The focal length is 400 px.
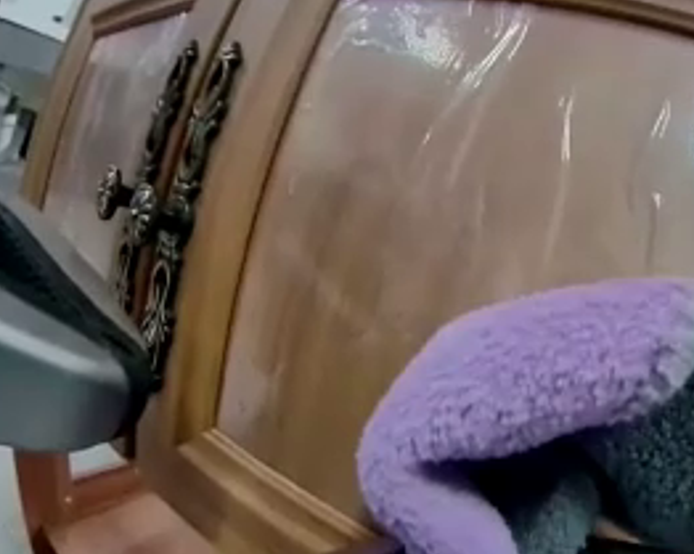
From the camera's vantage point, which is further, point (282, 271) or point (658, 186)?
point (282, 271)

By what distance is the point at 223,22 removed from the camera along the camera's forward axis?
176mm

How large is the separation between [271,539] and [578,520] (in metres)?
0.122

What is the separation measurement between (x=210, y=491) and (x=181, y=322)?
0.071m

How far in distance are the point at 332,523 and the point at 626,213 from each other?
13.6cm

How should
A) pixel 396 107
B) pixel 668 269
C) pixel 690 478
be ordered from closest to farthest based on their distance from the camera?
pixel 690 478, pixel 668 269, pixel 396 107

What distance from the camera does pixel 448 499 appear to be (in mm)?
62

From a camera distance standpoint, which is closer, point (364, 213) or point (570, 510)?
point (570, 510)

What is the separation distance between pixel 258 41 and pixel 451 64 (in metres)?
0.084

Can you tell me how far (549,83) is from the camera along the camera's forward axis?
98mm

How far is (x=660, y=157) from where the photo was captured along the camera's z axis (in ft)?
0.257

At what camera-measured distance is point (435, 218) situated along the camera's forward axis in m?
0.115

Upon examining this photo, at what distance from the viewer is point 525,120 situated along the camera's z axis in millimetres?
101

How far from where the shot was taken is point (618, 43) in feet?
0.285

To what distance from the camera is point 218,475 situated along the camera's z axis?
162 mm

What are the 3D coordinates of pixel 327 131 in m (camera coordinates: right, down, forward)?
(-0.008, -0.049, 0.141)

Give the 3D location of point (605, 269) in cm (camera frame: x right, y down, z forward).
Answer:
(6.2, -0.4, 8.5)
